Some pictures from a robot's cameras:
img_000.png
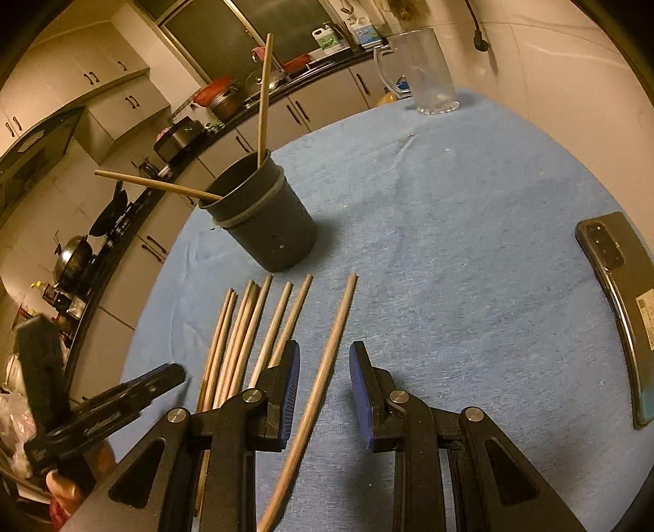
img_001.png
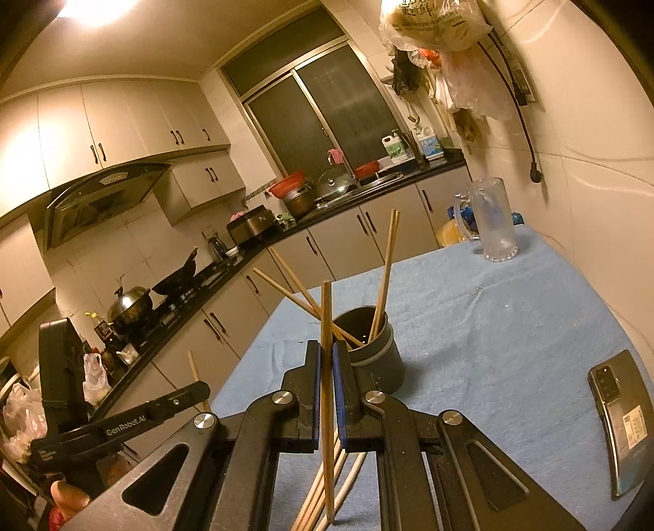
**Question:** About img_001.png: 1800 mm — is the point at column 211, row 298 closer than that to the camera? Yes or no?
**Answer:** Yes.

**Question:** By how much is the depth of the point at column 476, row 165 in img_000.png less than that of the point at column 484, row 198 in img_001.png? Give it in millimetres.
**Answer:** 155 mm.

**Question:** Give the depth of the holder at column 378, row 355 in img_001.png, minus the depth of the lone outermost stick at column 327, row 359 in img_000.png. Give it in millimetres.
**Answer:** 94 mm.

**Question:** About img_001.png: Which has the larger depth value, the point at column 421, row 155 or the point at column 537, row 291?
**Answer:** The point at column 421, row 155.

